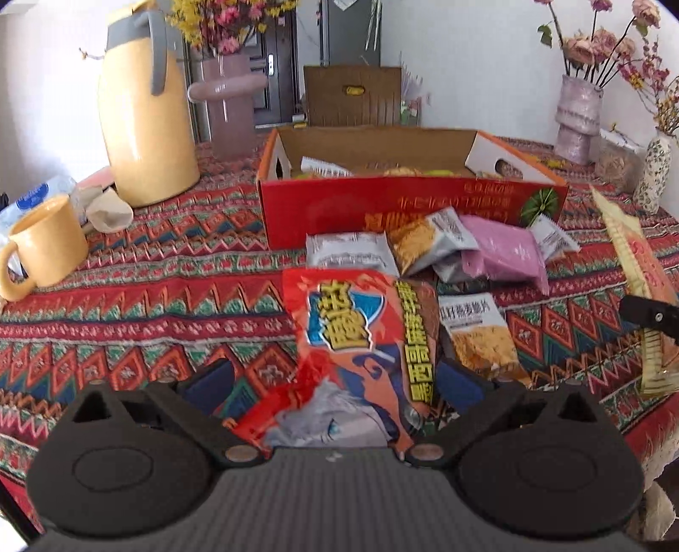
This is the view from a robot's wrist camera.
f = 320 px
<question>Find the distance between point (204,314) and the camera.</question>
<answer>0.226 metres</answer>
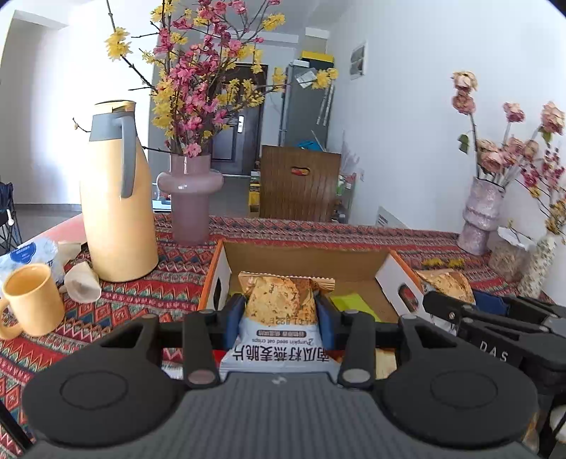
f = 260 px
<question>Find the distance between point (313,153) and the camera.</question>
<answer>1.257 metres</answer>
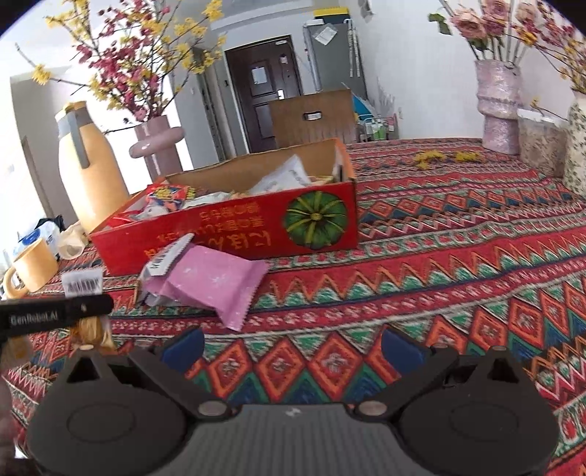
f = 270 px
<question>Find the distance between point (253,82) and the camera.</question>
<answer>3.920 metres</answer>
